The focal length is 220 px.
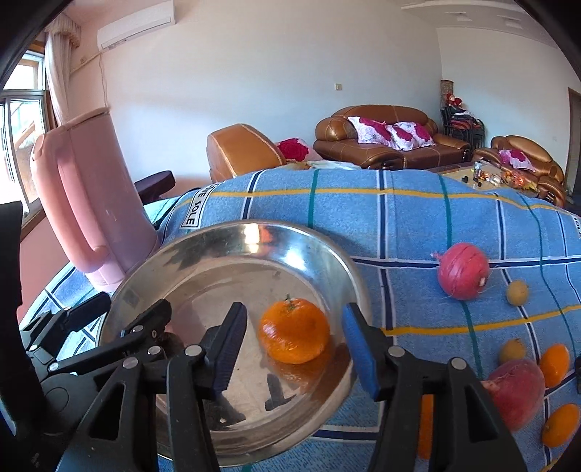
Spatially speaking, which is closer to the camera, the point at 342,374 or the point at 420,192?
the point at 342,374

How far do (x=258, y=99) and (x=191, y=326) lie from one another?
235.1 cm

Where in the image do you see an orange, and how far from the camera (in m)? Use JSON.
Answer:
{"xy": [294, 336], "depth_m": 0.128}

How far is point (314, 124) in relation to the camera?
7.352ft

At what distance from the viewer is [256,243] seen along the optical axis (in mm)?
236

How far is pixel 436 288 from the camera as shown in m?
0.175

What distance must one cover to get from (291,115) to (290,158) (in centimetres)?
85.8

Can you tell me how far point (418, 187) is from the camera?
8.47 inches

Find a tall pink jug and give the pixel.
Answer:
(91, 203)

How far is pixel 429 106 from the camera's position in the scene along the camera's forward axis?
262.7 cm

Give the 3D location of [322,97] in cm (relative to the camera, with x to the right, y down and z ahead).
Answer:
(33.2, -174.0, 209.9)

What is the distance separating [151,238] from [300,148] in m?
1.658

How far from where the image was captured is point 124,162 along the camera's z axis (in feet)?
0.707

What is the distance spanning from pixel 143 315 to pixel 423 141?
2.888 m

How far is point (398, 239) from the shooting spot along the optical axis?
0.213 metres

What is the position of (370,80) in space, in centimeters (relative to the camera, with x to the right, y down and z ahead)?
(101.1, -220.1, 215.1)

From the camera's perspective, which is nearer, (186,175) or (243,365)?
(243,365)

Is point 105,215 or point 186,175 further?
point 186,175

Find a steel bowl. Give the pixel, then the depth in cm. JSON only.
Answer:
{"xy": [203, 247], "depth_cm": 23.8}

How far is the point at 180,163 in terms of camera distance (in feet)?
6.263
